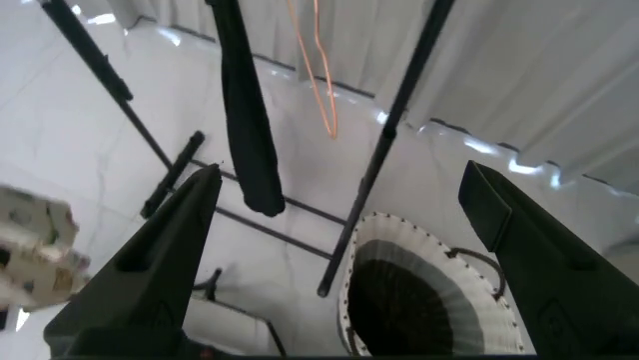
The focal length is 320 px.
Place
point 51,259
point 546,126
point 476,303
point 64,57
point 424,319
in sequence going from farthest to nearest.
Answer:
1. point 64,57
2. point 546,126
3. point 424,319
4. point 476,303
5. point 51,259

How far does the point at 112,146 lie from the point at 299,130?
30.51 inches

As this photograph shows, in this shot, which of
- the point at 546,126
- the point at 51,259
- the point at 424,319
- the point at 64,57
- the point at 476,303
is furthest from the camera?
the point at 64,57

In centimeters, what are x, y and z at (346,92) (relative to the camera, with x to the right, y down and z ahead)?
(14.4, -40.7, 149.6)

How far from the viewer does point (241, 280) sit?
44.96 inches

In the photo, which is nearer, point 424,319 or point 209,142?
point 424,319

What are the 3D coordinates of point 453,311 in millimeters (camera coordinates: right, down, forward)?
(395, 375, 916)

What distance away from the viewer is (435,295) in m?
0.973

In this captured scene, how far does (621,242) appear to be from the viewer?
1250 millimetres

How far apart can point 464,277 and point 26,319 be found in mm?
1343

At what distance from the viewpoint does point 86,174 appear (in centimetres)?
126.8

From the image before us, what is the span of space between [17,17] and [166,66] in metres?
0.812

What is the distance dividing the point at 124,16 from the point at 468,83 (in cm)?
160.7

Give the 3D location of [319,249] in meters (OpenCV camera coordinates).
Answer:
(0.011, 0.255, 1.195)

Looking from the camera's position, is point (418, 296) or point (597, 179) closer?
point (418, 296)

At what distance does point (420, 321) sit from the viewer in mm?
1004

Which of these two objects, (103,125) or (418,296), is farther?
(103,125)

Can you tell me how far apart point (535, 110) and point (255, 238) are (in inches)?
45.03

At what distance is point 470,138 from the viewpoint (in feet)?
4.664

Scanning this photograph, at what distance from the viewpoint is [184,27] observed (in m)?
1.589

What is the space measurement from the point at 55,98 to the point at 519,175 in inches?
80.66

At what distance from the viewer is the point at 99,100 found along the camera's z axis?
1409 mm

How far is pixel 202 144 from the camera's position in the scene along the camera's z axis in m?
1.355
